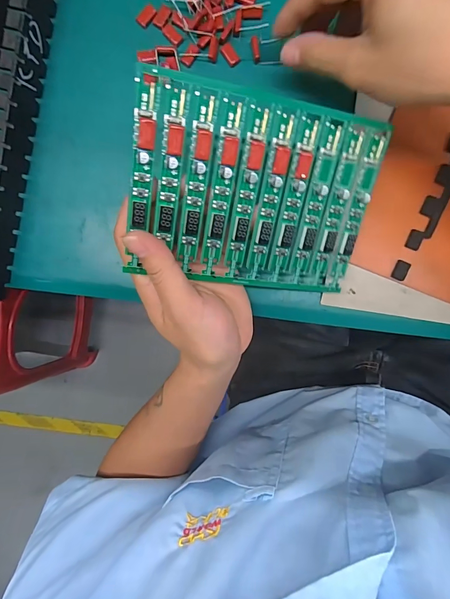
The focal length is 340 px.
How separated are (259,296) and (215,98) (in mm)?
149

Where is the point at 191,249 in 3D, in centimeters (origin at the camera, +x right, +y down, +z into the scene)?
(-2.3, -3.4, 23.4)

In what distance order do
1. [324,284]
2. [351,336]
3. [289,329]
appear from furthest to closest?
[351,336], [289,329], [324,284]

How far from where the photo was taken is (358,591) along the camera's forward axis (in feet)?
0.589

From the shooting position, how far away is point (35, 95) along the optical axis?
10.76 inches

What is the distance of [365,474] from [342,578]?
14.7 cm

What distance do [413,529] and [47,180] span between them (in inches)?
15.16

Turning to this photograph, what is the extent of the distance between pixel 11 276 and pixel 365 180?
0.295 m

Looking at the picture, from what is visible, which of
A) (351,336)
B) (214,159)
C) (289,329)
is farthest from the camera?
(351,336)

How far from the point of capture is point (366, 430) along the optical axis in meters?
0.346

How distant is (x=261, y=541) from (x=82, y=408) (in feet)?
3.423

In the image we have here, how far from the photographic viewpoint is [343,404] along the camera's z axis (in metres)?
0.386

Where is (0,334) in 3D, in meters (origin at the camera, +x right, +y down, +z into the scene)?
(-0.419, 0.065, 0.642)

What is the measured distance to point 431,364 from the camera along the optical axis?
0.534m

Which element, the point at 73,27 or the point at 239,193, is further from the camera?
the point at 73,27

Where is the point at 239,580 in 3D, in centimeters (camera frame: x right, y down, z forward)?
(0.9, 16.8, 20.5)

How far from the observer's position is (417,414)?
1.262ft

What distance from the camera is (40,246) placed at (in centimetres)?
30.1

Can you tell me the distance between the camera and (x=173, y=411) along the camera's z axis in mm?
294

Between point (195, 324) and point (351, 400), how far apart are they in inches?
9.97

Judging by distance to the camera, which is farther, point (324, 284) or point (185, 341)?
point (324, 284)

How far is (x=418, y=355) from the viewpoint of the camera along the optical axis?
54.2 cm

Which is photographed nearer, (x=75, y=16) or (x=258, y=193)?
(x=258, y=193)
